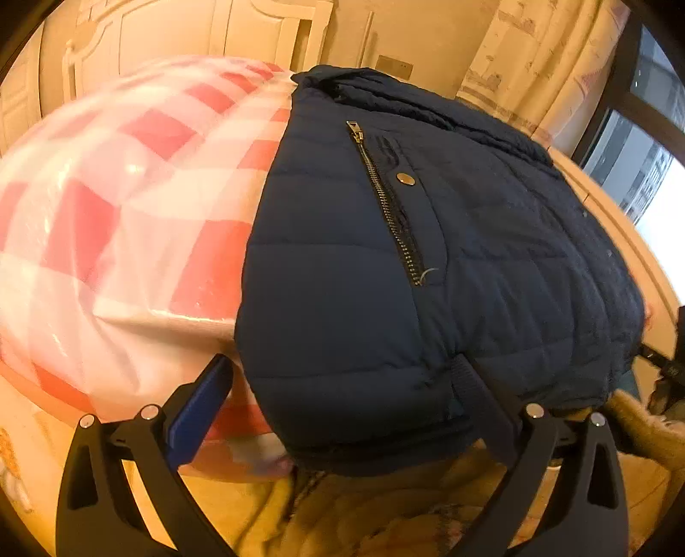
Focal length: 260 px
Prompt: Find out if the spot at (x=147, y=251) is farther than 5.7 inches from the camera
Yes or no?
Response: no

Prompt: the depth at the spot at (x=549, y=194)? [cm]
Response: The spot at (x=549, y=194) appears at a camera distance of 24.3 centimetres.

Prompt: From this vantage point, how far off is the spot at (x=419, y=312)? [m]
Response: Relative to the camera, the spot at (x=419, y=312) sits at a depth of 0.098 metres.

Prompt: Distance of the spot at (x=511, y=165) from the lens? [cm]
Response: From where the picture was taken, the spot at (x=511, y=165) is about 27.2 centimetres away.

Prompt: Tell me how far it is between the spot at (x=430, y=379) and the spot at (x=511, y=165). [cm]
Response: As the crow flies, the spot at (x=430, y=379) to the spot at (x=511, y=165) is 32.5 centimetres.

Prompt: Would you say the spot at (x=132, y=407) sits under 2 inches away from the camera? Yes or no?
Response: no

